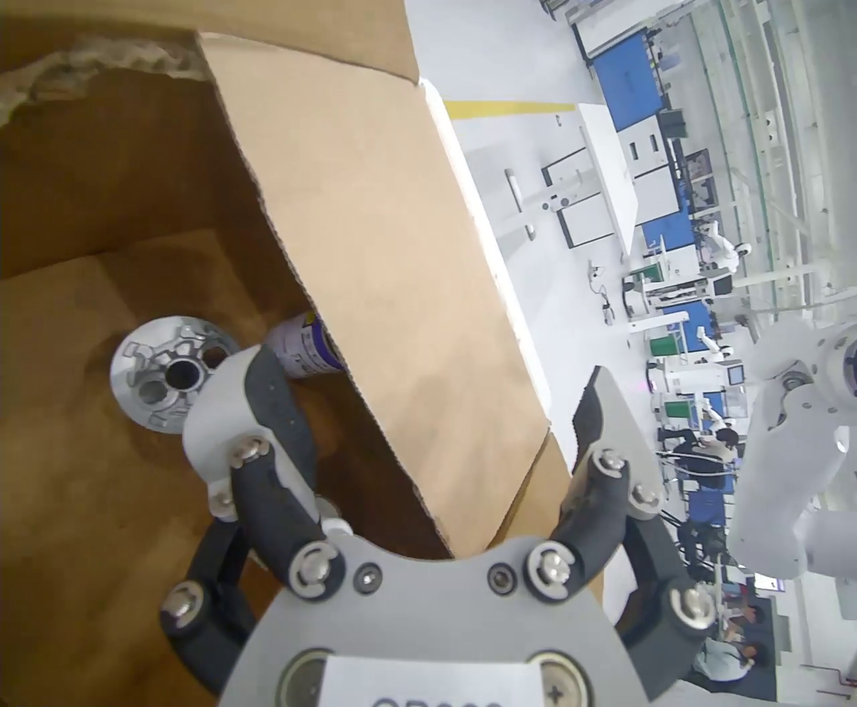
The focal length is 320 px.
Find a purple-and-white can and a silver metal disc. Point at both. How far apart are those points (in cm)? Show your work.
Purple-and-white can: pixel (304, 348), depth ≈ 19.3 cm
Silver metal disc: pixel (161, 374), depth ≈ 14.8 cm
Difference in the image plane ≈ 5.4 cm
Depth difference = 19.3 − 14.8 = 4.5 cm
Total distance = √(difference in the image plane² + depth difference²) = √(5.4² + 4.5²) = 7.0 cm
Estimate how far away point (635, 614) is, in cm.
6.7
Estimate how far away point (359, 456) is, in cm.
27.1
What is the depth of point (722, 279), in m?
3.983
